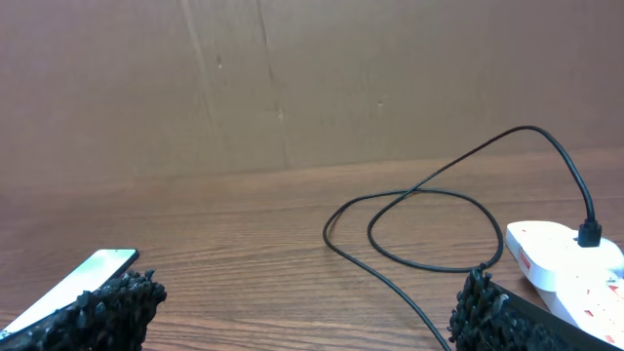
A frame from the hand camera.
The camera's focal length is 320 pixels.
Figure out whether the plug at column 590, row 229 lies left or right of the hand.
(A) left
(B) right
B
How far the fingers are from the phone at column 109, row 262?
(A) 17.7 inches
(B) 33.1 inches
A
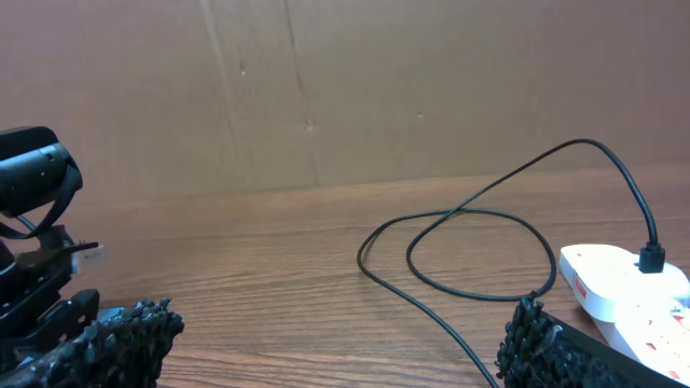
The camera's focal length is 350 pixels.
Figure out whether the plug at column 652, row 253 lies left or right of the hand.
(A) left
(B) right
B
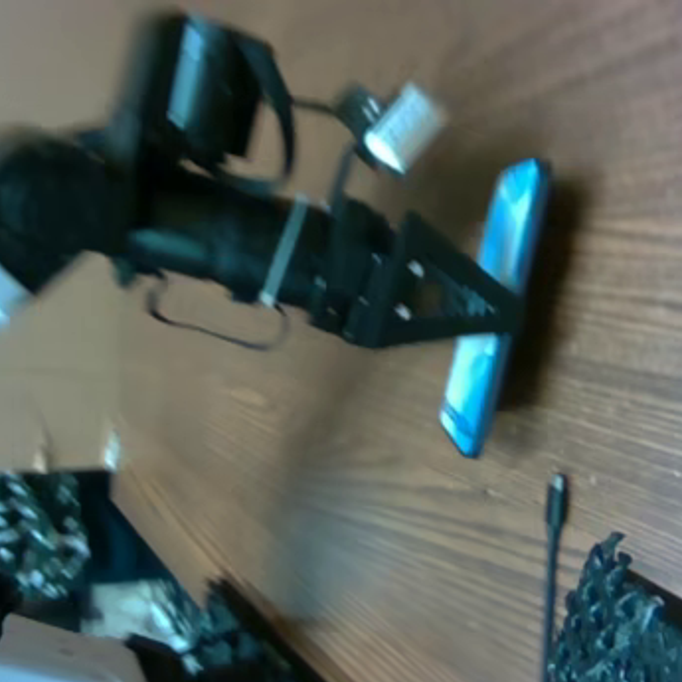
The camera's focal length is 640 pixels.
Figure out whether the phone at column 516, row 210 lies left or right of the hand.
(A) left
(B) right
B
